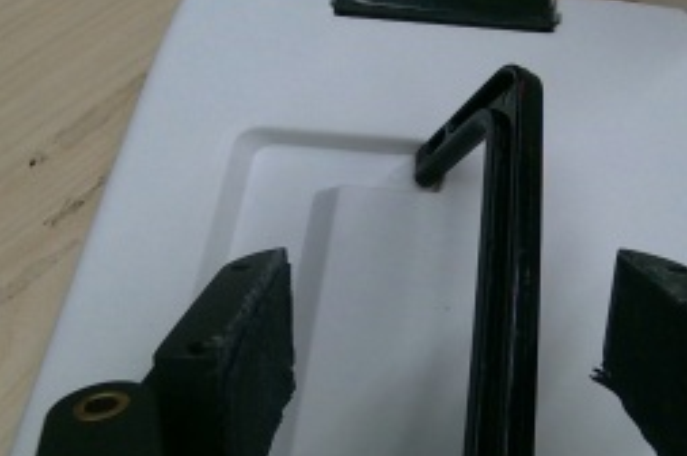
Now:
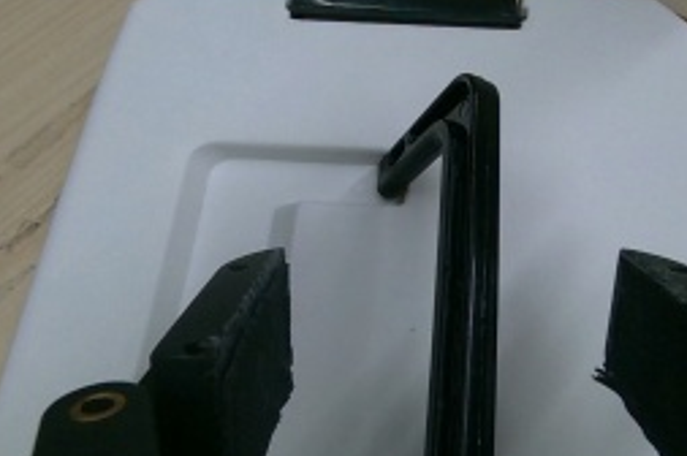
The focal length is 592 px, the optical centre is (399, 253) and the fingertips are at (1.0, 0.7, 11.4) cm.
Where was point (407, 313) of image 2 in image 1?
[441, 294]
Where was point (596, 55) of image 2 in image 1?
[625, 60]
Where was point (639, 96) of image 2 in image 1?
[666, 100]
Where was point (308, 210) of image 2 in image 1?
[348, 194]
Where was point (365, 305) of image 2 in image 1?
[401, 286]
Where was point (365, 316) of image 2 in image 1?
[400, 296]
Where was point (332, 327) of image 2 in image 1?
[369, 306]
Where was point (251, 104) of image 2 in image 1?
[295, 93]
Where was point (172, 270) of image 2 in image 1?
[215, 250]
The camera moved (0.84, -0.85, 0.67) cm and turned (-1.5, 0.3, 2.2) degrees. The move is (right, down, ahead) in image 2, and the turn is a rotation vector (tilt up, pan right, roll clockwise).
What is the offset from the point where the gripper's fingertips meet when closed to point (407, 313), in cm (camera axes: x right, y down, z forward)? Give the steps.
Match in image 1: (441, 294)
Lens distortion: small
Without the rotation = (441, 294) rotated by (1.5, -0.3, -2.2) degrees = (439, 277)
Shift in y = 277 − 313 = -36 px
Pixels from centre = 277 − 253 = 24 px
Depth = (focal length × move down − pixels from centre × move ahead) ÷ shift = (592 × (-0.85) − 24 × 0.67) ÷ (-36) = (-503.2 − 16.08) ÷ (-36) = -519.28 ÷ (-36) = 14.4 cm
Right of the camera = (x − centre x) × depth ÷ focal length = (407 − 399) × 14.4 ÷ 592 = 0.2 cm
Down from the camera = (y − centre y) × depth ÷ focal length = (313 − 253) × 14.4 ÷ 592 = 1.5 cm
From the fingertips = (right, down, depth) − fingertips = (0.2, 1.5, 14.4) − (1.0, 0.7, 11.4) = (-0.8, 0.8, 3.0) cm
If I closed now, would that point be between the fingertips? no
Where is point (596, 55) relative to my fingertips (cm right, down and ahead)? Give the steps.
Match in image 1: (625, 60)
Lens distortion: small
Without the rotation = (625, 60) rotated by (1.5, -0.3, -2.2) degrees = (616, 35)
Shift in x = 616 − 596 = 20 px
Pixels from centre = 616 − 399 = 217 px
Depth = (focal length × move right − pixels from centre × move ahead) ÷ shift = (592 × 0.84 − 217 × 0.67) ÷ 20 = (497.28 − 145.39) ÷ 20 = 351.89 ÷ 20 = 17.6 cm
Right of the camera = (x − centre x) × depth ÷ focal length = (596 − 399) × 17.6 ÷ 592 = 5.9 cm
Down from the camera = (y − centre y) × depth ÷ focal length = (55 − 253) × 17.6 ÷ 592 = -5.9 cm
From the fingertips = (right, down, depth) − fingertips = (5.9, -5.9, 17.6) − (1.0, 0.7, 11.4) = (4.9, -6.6, 6.2) cm
If I closed now, would that point be between the fingertips? no
